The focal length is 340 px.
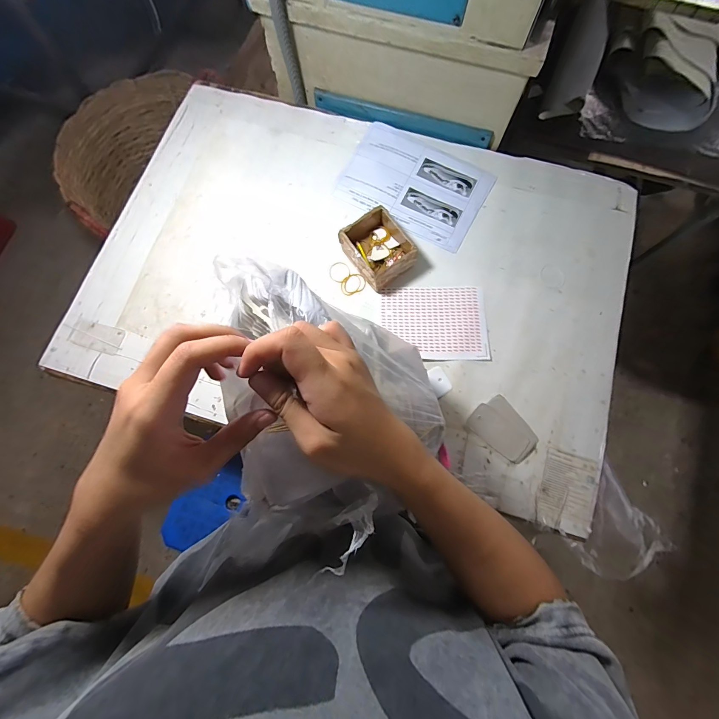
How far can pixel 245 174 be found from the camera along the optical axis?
71.4 centimetres

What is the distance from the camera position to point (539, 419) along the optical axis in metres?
0.604

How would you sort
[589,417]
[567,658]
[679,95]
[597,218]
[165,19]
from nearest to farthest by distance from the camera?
[567,658] < [589,417] < [597,218] < [679,95] < [165,19]

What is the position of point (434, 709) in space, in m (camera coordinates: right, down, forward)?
(0.043, 0.200, 0.194)

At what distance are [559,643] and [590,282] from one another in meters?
0.628

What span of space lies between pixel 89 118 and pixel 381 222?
1237 millimetres

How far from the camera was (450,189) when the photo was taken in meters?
0.723

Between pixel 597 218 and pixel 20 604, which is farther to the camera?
pixel 597 218

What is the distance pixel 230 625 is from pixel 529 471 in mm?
522

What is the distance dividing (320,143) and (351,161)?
0.085 meters

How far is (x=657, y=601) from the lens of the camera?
122.0cm

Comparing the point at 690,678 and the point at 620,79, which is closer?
the point at 620,79

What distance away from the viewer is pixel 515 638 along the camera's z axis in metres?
0.277

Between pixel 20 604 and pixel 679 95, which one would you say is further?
pixel 679 95

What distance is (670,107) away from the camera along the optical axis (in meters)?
1.019

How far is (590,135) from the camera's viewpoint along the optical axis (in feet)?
3.286

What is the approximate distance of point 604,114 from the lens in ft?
3.380

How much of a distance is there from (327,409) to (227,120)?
81.9cm

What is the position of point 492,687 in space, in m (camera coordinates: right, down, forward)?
(0.085, 0.210, 0.216)

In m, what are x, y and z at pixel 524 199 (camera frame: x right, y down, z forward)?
(0.346, -0.336, 0.710)

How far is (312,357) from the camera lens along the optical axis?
21.5 cm

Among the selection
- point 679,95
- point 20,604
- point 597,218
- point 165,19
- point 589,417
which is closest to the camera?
point 20,604

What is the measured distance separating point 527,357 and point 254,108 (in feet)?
2.616
